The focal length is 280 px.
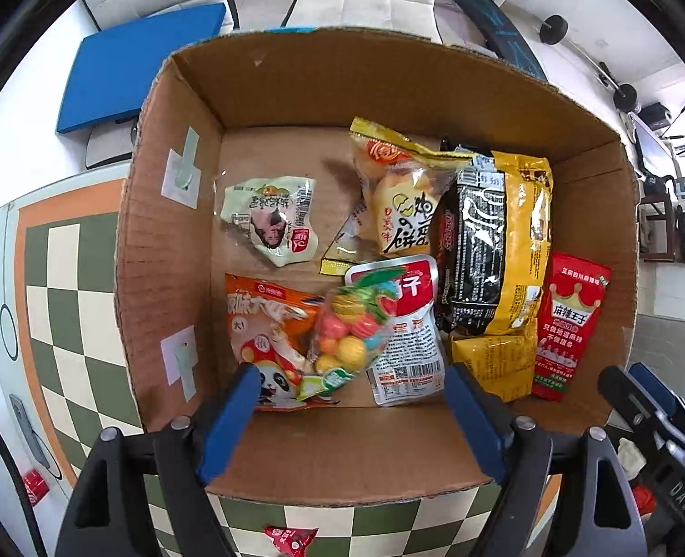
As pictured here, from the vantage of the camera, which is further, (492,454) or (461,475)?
(461,475)

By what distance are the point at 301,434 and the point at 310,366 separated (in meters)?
0.059

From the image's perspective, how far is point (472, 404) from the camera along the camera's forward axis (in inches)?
3.32

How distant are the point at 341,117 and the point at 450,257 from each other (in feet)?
0.447

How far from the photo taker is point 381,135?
0.160 m

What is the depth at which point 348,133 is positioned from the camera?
20.7 cm

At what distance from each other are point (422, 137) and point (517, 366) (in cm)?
20.3

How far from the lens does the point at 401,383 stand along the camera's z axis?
0.709 feet

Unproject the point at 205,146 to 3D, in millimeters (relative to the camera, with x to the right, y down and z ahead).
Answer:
(-102, -99, 172)

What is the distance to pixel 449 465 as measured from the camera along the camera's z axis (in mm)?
139

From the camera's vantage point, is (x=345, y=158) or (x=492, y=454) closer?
(x=492, y=454)

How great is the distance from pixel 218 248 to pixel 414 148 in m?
0.161

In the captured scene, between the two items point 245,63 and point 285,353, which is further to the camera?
point 285,353

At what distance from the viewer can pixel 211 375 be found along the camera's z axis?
19.7 centimetres

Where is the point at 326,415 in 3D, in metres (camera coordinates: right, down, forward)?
(-0.014, 0.112, 0.208)

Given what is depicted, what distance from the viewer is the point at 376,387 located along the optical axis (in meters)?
0.220

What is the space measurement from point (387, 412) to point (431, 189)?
17.8 centimetres

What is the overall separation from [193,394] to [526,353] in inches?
9.92

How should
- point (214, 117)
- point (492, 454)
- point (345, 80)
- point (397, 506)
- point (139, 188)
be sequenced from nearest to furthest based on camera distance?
1. point (492, 454)
2. point (139, 188)
3. point (345, 80)
4. point (214, 117)
5. point (397, 506)

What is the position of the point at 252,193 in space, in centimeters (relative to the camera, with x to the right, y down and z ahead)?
(-6.2, -5.9, 17.8)

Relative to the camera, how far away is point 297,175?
0.207 metres

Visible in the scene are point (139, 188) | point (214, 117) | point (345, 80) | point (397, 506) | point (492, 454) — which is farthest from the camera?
point (397, 506)

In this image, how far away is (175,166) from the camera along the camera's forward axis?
0.459 ft
